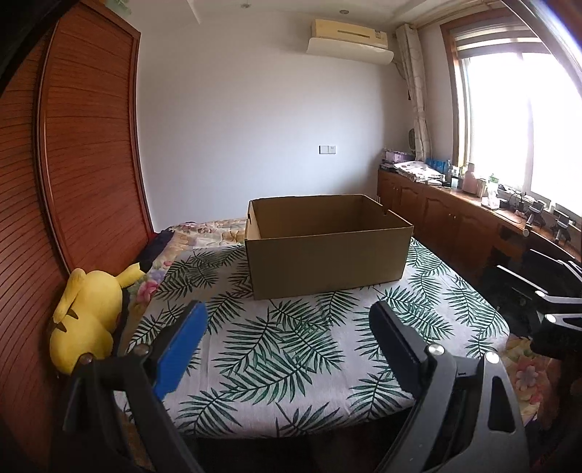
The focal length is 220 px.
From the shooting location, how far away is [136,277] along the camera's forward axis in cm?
62.5

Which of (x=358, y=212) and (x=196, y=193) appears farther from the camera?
(x=196, y=193)

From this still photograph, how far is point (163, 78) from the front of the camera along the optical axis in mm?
1507

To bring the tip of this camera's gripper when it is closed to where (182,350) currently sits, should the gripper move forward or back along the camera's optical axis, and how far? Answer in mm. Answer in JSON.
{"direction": "back", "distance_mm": 51}

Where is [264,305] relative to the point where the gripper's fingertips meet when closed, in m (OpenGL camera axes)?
(-0.044, -0.078, -0.255)

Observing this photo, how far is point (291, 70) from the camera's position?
5.585 feet

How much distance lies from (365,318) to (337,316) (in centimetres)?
4.8

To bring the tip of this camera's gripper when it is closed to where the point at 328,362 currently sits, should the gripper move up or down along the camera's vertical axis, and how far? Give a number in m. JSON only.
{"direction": "down", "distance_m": 0.130}

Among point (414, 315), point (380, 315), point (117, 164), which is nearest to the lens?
point (380, 315)

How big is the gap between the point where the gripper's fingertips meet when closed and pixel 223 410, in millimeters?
192

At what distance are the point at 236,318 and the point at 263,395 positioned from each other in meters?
0.15

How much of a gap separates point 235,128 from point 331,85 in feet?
3.45

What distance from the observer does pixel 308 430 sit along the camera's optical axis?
18.6cm

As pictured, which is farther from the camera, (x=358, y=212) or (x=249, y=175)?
(x=249, y=175)

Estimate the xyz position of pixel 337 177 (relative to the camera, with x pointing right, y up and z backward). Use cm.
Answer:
(50.4, 68.1, -224.6)

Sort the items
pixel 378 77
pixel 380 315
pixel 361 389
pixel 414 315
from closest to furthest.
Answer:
pixel 380 315 → pixel 361 389 → pixel 414 315 → pixel 378 77

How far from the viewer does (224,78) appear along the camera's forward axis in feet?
5.40

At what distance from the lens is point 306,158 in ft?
6.97

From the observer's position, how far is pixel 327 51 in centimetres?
154.6

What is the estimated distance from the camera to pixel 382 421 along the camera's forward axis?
189 millimetres

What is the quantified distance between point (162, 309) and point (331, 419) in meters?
0.34

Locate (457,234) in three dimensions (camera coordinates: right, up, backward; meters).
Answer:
(1.179, 0.051, -1.239)

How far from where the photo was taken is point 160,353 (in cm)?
6.7

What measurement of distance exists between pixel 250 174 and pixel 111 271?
63.75 inches

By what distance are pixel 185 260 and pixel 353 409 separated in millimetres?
498

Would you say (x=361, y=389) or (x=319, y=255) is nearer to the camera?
(x=361, y=389)

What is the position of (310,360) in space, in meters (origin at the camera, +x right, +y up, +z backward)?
(0.029, -0.163, -0.277)
